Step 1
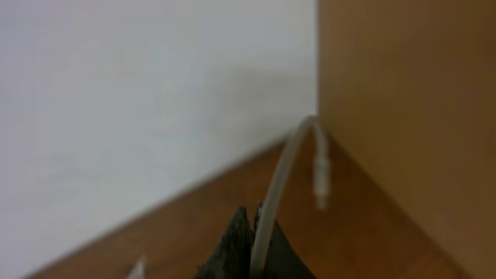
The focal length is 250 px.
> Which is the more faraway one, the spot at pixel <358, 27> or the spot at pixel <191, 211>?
spot at pixel <191, 211>
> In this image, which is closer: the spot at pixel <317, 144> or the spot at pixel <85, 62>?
spot at pixel <85, 62>
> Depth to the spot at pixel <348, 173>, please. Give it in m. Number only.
0.400
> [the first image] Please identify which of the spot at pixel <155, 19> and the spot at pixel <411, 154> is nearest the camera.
spot at pixel <155, 19>
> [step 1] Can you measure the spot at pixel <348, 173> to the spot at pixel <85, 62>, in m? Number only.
0.378
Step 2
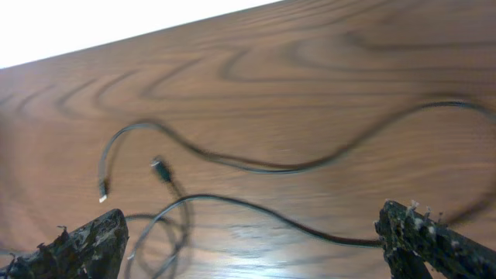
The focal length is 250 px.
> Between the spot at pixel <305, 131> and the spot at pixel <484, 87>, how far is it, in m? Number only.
0.184
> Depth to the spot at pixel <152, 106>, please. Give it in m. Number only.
0.391
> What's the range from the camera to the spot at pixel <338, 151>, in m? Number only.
0.293
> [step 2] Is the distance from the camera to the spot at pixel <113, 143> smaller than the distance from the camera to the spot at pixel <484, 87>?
no
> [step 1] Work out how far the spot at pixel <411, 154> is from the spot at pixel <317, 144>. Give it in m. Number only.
0.167
